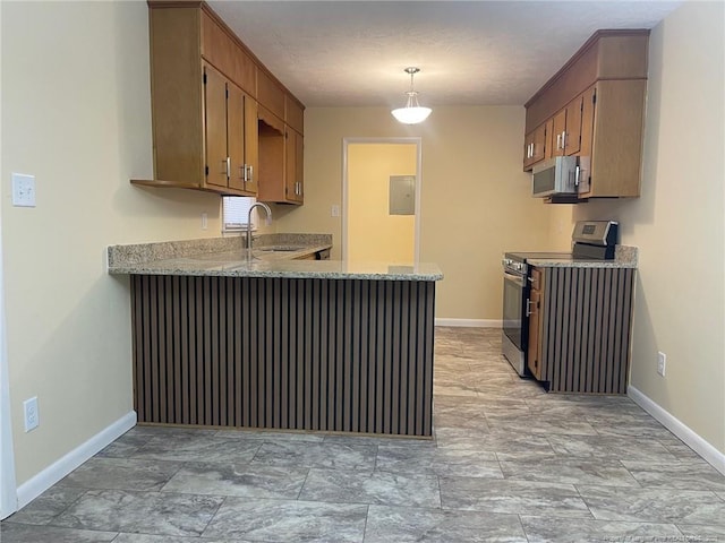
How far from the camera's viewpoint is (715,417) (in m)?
2.34

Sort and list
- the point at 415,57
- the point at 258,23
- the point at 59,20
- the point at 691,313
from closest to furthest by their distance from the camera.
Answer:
the point at 59,20
the point at 691,313
the point at 258,23
the point at 415,57

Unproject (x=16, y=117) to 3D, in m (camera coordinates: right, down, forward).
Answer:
(-1.27, -0.57, 1.84)

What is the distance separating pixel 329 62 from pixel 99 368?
2.62 meters

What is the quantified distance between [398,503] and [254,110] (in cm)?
287

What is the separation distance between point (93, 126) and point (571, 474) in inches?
105

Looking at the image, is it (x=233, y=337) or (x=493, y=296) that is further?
(x=493, y=296)

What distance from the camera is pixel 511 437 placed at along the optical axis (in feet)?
8.56

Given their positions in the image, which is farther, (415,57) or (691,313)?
(415,57)

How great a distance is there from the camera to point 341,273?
2.34 meters

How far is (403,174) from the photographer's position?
6504mm

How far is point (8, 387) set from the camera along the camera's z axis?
6.06ft

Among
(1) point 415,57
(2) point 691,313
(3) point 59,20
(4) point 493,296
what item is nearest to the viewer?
(3) point 59,20

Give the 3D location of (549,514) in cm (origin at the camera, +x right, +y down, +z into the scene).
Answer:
(71, 92, 190)

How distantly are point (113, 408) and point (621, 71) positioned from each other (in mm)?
3516

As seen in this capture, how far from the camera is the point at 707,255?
7.97 ft

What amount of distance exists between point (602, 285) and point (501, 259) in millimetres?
2112

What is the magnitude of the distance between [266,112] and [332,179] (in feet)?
4.72

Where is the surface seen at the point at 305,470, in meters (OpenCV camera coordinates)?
(-0.25, 0.88, 2.23)

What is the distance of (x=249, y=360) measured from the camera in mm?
2645

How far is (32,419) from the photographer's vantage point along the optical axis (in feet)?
6.47

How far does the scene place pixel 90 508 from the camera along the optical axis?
75.0 inches

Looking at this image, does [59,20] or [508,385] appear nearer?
[59,20]
